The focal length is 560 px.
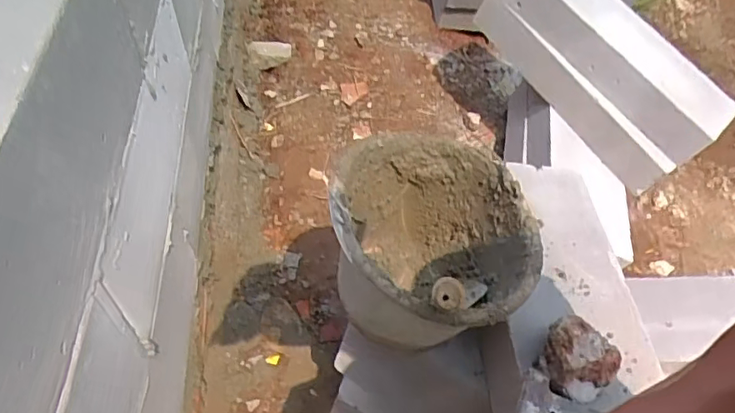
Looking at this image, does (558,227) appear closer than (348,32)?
Yes

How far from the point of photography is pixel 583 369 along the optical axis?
62.6 cm

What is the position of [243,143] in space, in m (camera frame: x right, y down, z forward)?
(-0.341, -0.173, 1.549)

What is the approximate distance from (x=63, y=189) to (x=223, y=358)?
666mm

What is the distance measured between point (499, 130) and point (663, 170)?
0.470m

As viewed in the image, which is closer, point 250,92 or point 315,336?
point 315,336

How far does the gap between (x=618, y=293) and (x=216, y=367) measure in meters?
0.766

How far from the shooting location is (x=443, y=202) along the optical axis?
82.8 cm

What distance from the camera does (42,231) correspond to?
1.718 feet

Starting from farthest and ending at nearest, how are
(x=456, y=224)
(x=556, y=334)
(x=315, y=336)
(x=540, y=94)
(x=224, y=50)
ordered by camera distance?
(x=224, y=50)
(x=540, y=94)
(x=315, y=336)
(x=456, y=224)
(x=556, y=334)

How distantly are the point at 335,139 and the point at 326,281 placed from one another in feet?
1.465

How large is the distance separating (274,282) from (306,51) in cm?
80.3

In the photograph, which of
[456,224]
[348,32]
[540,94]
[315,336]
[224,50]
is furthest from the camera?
[348,32]

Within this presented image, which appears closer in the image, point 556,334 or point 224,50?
point 556,334

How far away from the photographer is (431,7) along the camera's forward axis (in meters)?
1.922

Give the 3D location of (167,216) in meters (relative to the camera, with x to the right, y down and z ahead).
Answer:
(-0.313, 0.015, 0.880)

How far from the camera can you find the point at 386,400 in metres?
0.934

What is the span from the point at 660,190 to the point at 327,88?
0.966 metres

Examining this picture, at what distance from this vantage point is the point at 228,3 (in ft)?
5.510

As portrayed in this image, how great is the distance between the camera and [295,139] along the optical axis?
1.551 metres

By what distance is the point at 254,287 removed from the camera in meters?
1.300

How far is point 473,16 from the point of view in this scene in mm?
1718

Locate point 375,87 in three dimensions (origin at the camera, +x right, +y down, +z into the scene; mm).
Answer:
(24, -353, 1672)
